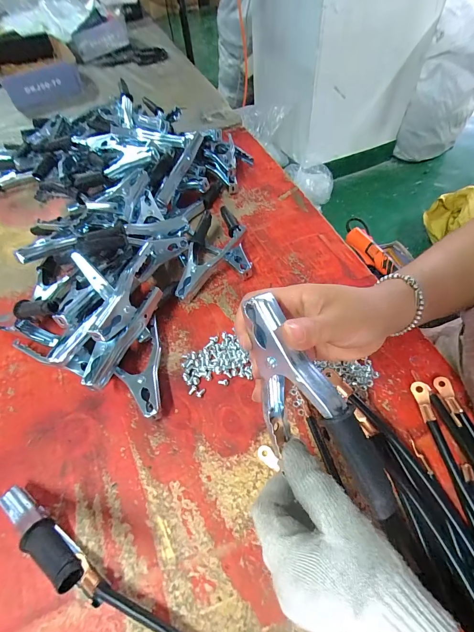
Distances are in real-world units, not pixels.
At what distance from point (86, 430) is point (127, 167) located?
393 millimetres

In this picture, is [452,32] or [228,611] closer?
[228,611]

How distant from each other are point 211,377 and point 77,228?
30.2 centimetres

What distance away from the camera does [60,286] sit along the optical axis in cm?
43.8

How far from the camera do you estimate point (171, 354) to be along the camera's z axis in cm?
38.7

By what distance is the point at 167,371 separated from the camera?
37.5 centimetres

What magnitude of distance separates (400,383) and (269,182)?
423 millimetres

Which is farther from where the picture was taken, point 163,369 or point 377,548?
point 163,369

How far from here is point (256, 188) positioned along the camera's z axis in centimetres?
57.4

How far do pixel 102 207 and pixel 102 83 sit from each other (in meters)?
0.76

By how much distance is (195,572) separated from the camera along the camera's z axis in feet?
0.88

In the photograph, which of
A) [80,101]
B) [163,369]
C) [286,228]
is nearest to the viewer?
[163,369]

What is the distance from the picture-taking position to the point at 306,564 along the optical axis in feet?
0.59

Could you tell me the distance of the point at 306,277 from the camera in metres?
0.44

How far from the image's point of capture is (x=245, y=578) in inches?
10.38

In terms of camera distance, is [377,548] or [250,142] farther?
[250,142]

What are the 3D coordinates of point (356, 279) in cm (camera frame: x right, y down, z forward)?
(17.0, -5.2, 43.1)

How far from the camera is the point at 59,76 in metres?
0.86

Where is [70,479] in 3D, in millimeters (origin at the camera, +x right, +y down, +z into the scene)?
(-174, 171, 317)

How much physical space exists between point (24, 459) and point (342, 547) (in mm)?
332

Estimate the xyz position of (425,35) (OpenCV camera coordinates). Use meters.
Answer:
(0.897, -1.330, 1.437)

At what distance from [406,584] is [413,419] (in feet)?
0.60

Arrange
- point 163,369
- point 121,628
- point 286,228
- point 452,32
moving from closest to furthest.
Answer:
point 121,628, point 163,369, point 286,228, point 452,32
